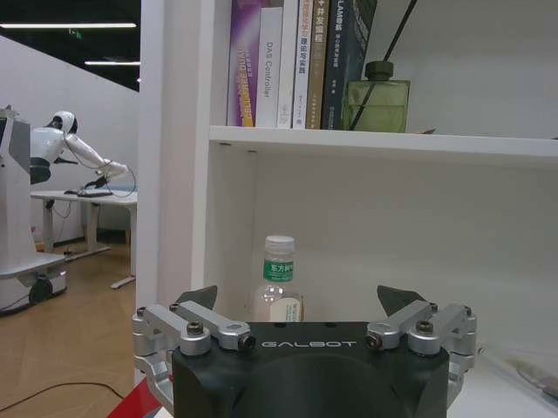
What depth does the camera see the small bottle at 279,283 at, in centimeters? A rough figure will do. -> Approx. 46 cm.
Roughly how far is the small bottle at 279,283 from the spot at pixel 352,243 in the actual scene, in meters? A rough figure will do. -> Approx. 0.24 m.
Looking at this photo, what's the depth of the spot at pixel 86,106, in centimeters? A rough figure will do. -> Approx. 414 cm.
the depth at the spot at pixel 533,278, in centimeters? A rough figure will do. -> Approx. 60 cm.
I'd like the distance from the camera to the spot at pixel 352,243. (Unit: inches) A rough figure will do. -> Approx. 26 in.
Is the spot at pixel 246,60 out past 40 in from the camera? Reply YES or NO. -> NO.
